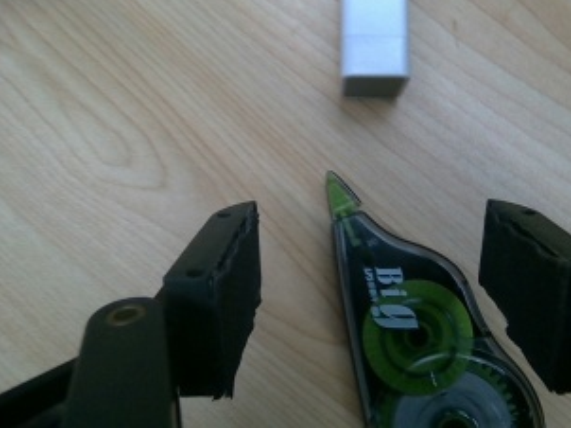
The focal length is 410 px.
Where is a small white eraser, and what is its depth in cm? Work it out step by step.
Location: (371, 36)
Opposite edges: (343, 35), (407, 35)
Apparent size = 407 - 343 = 64 px
Real size ≈ 1.8 cm
Distance = focal length · real size / apparent size = 410 · 1.8 / 64 = 11.5 cm
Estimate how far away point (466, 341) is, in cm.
11.3
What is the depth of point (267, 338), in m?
0.125
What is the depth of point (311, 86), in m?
0.135
